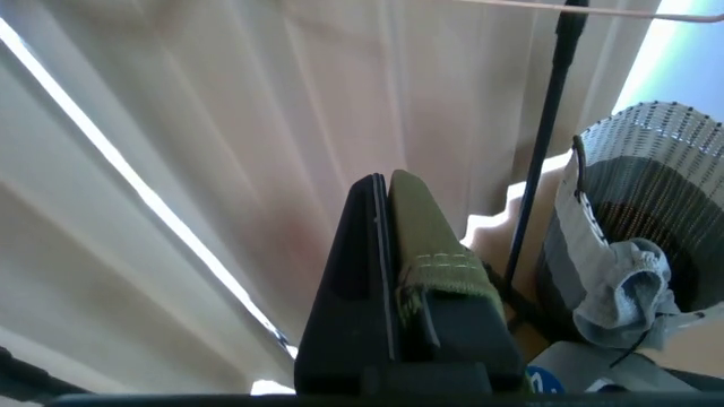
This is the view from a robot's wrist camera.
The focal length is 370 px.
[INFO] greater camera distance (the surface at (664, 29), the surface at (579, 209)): the surface at (664, 29)
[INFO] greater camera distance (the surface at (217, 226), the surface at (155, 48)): the surface at (217, 226)
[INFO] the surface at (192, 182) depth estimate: 49.3 cm
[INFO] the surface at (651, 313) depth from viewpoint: 52.1 cm
